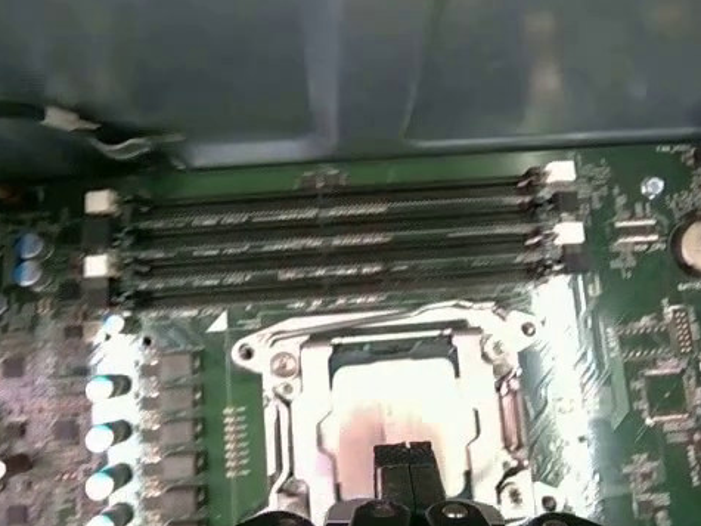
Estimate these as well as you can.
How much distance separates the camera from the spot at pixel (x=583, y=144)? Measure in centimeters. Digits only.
20.5
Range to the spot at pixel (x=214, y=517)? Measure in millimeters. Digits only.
187
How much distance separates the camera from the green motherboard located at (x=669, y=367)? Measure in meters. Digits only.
0.197
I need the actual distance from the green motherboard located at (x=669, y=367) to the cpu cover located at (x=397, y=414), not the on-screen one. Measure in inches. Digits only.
3.8
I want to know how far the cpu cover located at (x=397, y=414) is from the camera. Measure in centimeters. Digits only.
18.5
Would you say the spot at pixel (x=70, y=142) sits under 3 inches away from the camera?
no
